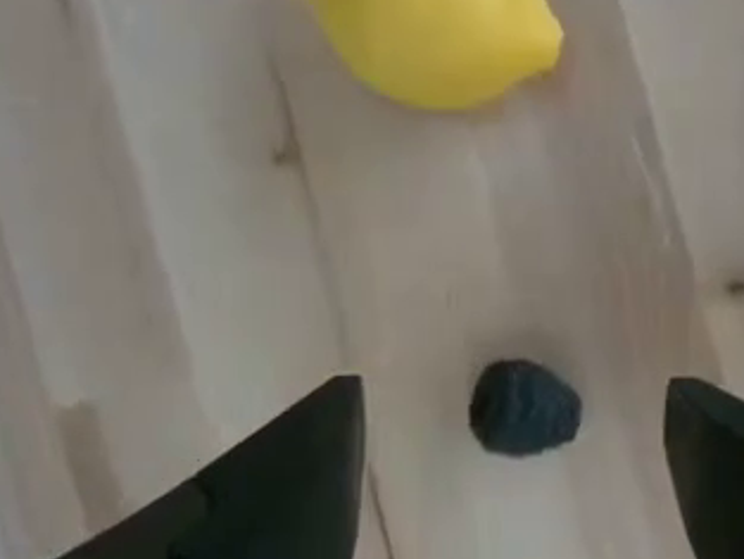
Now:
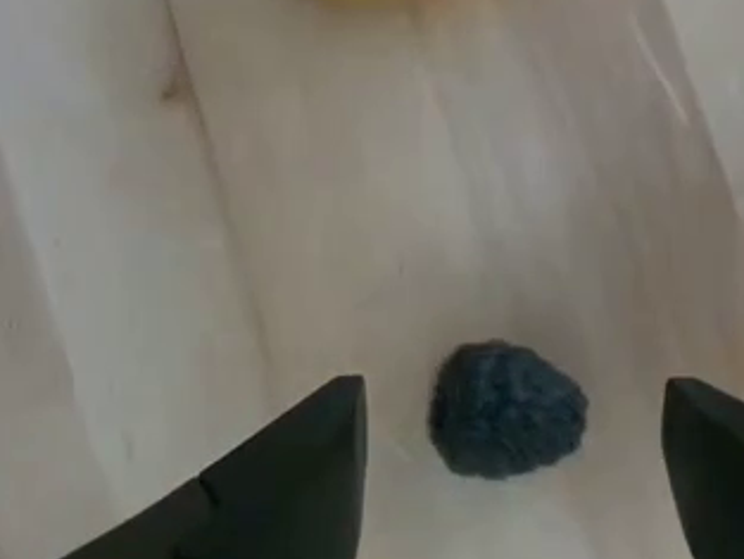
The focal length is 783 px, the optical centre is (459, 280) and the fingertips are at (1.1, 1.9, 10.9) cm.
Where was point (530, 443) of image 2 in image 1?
[542, 433]
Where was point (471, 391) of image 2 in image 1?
[503, 393]
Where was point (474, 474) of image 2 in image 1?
[501, 454]
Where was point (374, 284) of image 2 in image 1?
[430, 310]
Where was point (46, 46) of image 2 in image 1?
[184, 115]
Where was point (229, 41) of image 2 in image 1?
[332, 127]
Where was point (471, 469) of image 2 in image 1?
[499, 451]
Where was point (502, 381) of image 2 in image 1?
[526, 387]
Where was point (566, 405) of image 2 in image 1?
[568, 407]
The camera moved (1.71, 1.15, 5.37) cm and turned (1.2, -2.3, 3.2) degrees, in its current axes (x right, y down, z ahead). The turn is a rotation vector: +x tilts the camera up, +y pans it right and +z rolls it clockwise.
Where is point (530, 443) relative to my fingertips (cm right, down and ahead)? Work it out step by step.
In image 1: (542, 433)
Lens distortion: small
Corrected for the turn = (542, 433) rotated by (-1.2, 2.3, -3.2) degrees = (583, 445)
Disparity in x = 583 − 530 = 53 px
Pixels from centre = 583 − 459 = 124 px
Depth = (focal length × move right − pixels from centre × move ahead) ÷ disparity = (783 × 1.71 − 124 × 5.37) ÷ 53 = (1338.93 − 665.88) ÷ 53 = 673.05 ÷ 53 = 12.7 cm
Right of the camera = (x − centre x) × depth ÷ focal length = (530 − 459) × 12.7 ÷ 783 = 1.2 cm
Down from the camera = (y − centre y) × depth ÷ focal length = (443 − 280) × 12.7 ÷ 783 = 2.6 cm
From the fingertips = (right, down, depth) − fingertips = (1.2, 2.6, 12.7) − (1.1, 1.9, 10.9) = (0.1, 0.7, 1.8) cm
Between the fingers? maybe
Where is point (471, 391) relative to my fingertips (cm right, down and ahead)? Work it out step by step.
In image 1: (503, 393)
Lens distortion: small
Corrected for the turn = (503, 393) rotated by (-1.2, 2.3, -3.2) degrees = (542, 407)
Disparity in x = 542 − 471 = 71 px
Pixels from centre = 542 − 459 = 83 px
Depth = (focal length × move right − pixels from centre × move ahead) ÷ disparity = (783 × 1.71 − 83 × 5.37) ÷ 71 = (1338.93 − 445.71) ÷ 71 = 893.22 ÷ 71 = 12.6 cm
Right of the camera = (x − centre x) × depth ÷ focal length = (471 − 459) × 12.6 ÷ 783 = 0.2 cm
Down from the camera = (y − centre y) × depth ÷ focal length = (391 − 280) × 12.6 ÷ 783 = 1.8 cm
From the fingertips = (right, down, depth) − fingertips = (0.2, 1.8, 12.6) − (1.1, 1.9, 10.9) = (-0.9, -0.1, 1.7) cm
Between the fingers? no
